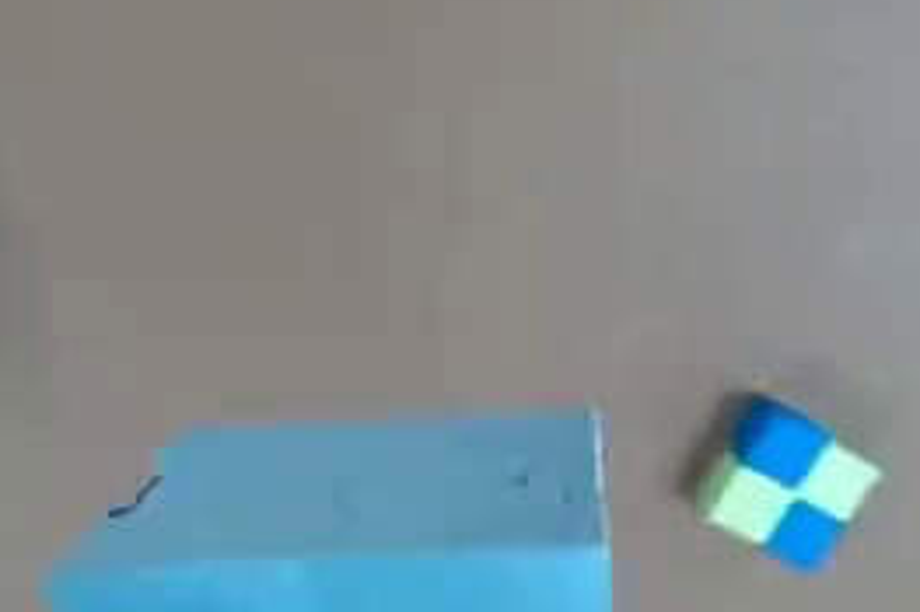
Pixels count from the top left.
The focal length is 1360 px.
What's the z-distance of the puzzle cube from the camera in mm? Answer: 424
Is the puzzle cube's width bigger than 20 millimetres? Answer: yes
